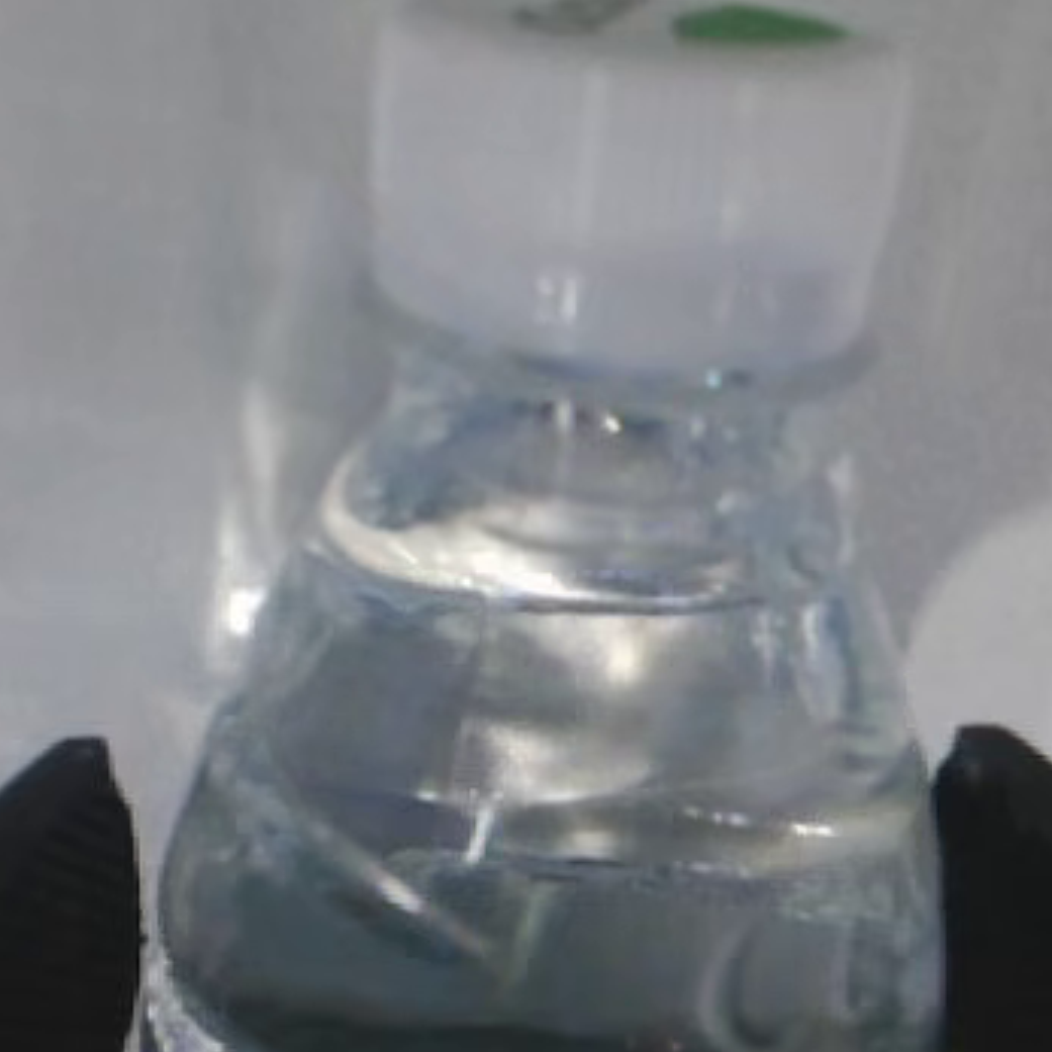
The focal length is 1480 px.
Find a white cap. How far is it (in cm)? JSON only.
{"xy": [626, 180], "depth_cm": 11.3}
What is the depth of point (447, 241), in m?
0.12
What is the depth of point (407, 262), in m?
0.12
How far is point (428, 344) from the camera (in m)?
0.12
